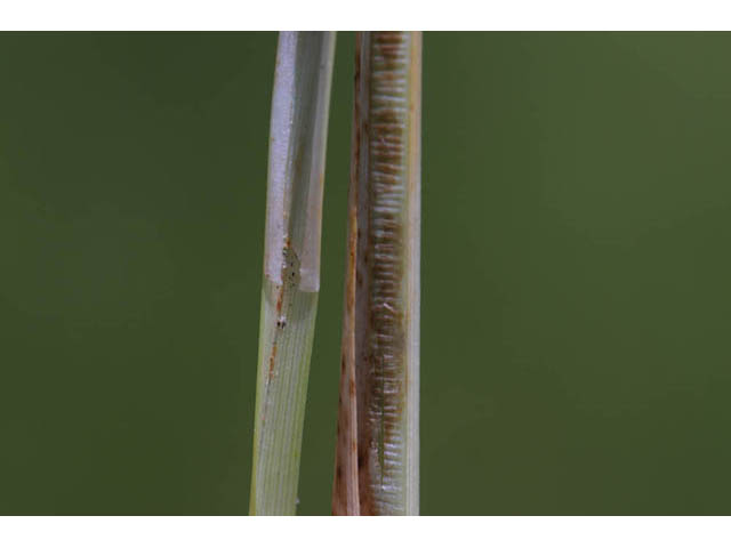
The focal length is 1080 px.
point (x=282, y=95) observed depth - 7 centimetres
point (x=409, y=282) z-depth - 7 centimetres
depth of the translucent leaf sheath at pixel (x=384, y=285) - 7 centimetres
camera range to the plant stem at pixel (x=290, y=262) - 7 centimetres
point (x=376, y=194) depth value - 7 centimetres
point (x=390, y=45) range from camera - 7 centimetres
